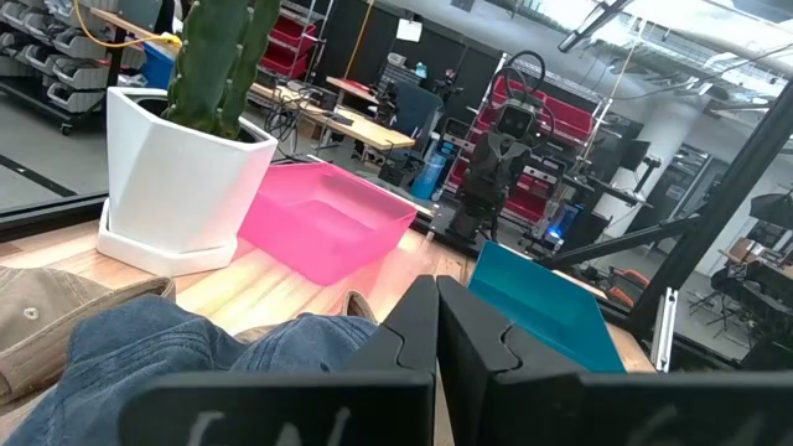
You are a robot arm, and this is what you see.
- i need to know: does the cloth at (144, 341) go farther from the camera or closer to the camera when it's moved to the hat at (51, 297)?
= farther
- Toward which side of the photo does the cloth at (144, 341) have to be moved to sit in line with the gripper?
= right
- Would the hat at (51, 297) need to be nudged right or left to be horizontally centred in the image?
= right
